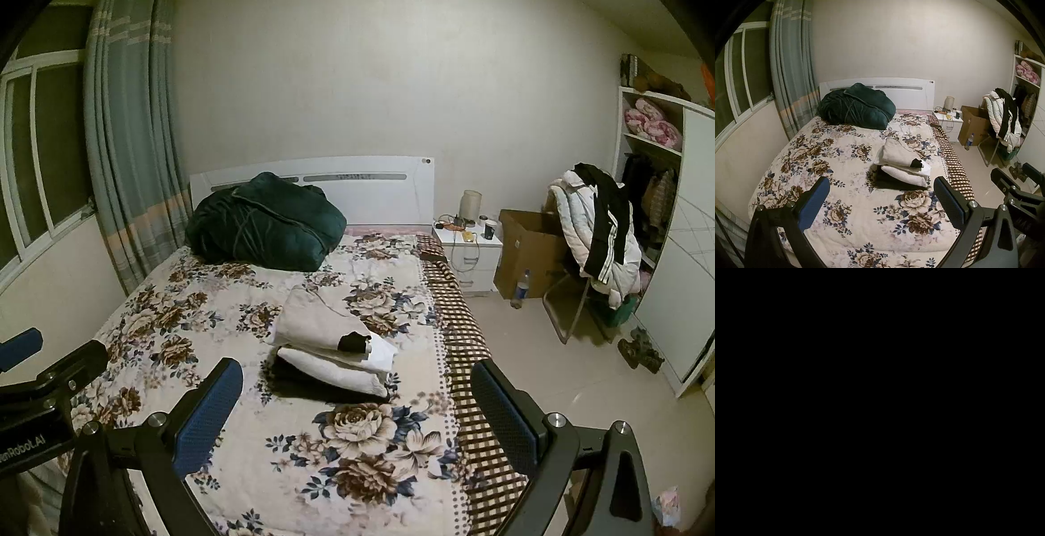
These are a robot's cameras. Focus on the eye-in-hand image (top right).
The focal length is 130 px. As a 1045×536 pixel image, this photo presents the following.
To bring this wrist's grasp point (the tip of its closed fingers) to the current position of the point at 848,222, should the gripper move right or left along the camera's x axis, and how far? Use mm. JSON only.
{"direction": "left", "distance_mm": 180}

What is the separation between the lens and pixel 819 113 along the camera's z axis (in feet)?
5.45

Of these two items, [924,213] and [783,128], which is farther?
[783,128]

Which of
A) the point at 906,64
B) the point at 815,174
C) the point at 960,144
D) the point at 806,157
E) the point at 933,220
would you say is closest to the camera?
the point at 933,220

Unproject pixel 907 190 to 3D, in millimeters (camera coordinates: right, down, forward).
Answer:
(171, 331, 764)

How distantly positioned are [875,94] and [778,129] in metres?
1.37

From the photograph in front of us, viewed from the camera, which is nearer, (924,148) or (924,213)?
(924,213)

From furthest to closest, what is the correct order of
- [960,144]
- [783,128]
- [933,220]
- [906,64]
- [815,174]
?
[960,144]
[906,64]
[783,128]
[815,174]
[933,220]

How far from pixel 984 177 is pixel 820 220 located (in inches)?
78.53

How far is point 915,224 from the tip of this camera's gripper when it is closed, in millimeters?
654

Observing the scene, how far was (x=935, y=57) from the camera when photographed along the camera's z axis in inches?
57.68

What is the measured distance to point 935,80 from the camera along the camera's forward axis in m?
1.67

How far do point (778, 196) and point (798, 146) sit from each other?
59.5 cm

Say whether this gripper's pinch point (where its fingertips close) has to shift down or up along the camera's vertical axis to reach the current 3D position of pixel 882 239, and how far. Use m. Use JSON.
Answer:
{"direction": "down", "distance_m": 0.494}

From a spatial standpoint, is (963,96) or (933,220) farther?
(963,96)

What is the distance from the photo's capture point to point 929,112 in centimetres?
182.8

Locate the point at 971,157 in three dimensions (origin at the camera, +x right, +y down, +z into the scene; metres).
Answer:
(1.461, 0.292, 1.632)

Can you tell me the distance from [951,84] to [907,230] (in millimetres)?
2043

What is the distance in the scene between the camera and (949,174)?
2.720ft

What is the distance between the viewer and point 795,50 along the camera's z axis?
3.674 feet

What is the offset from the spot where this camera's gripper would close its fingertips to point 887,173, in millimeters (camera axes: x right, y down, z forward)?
(42, 173, 622)

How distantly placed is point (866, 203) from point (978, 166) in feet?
5.80

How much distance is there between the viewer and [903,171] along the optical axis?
0.72 metres

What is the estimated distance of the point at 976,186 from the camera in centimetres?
122.3

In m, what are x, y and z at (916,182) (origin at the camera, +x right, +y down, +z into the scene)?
(0.217, 0.262, 0.725)

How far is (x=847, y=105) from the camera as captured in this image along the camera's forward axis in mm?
1387

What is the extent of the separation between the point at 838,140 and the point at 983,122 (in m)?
2.11
